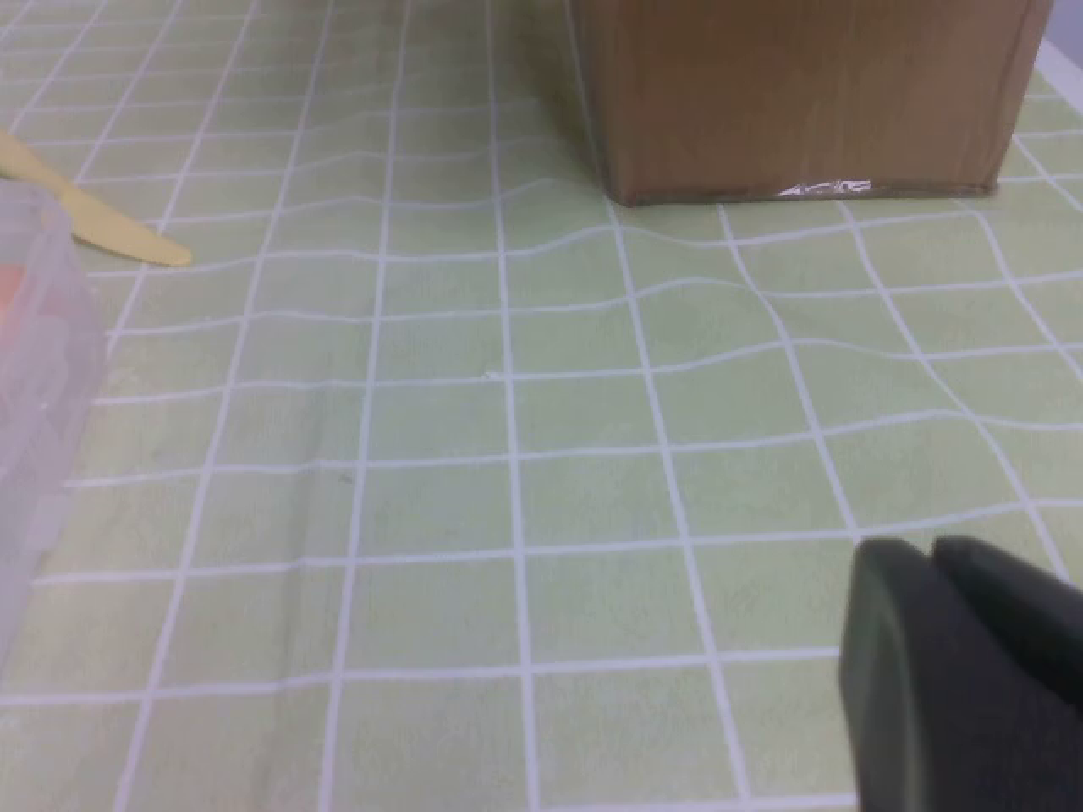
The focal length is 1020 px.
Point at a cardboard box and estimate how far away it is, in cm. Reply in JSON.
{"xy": [804, 85], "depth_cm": 39.7}
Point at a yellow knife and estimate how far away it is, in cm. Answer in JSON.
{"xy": [87, 220], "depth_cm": 44.0}
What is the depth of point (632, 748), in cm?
24.9
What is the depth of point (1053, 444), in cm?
32.1
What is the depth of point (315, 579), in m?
0.291
